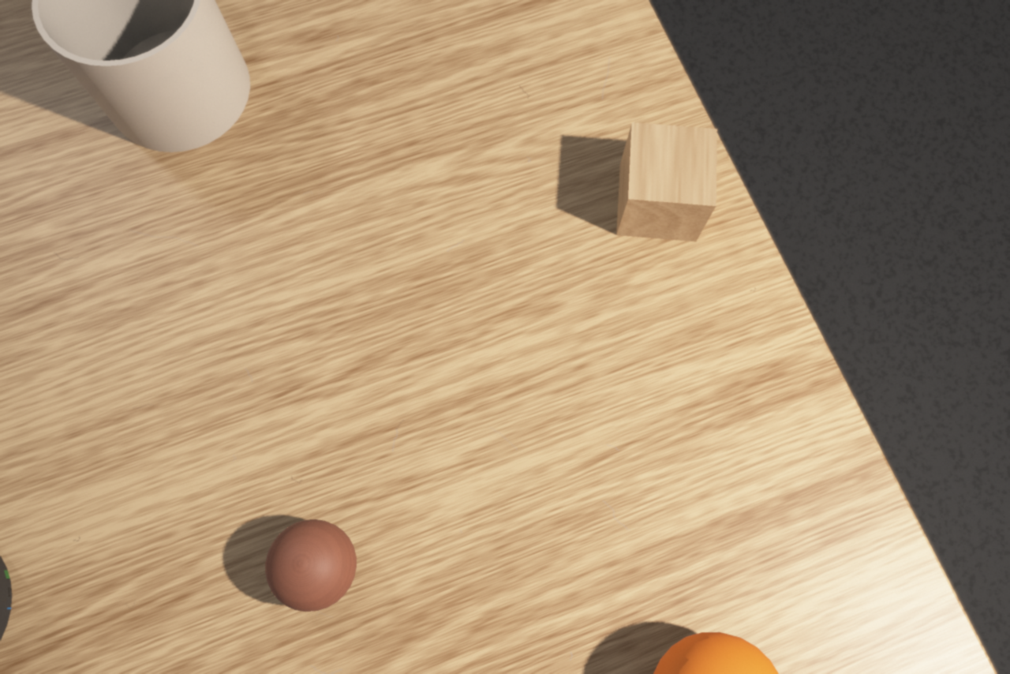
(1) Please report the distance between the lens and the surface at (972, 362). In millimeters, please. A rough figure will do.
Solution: 1210
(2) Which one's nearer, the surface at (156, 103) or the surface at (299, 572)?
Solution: surface at (299, 572)
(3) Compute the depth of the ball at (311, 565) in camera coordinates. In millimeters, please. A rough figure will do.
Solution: 368
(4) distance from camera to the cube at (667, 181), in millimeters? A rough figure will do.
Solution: 422
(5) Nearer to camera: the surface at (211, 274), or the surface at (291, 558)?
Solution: surface at (291, 558)
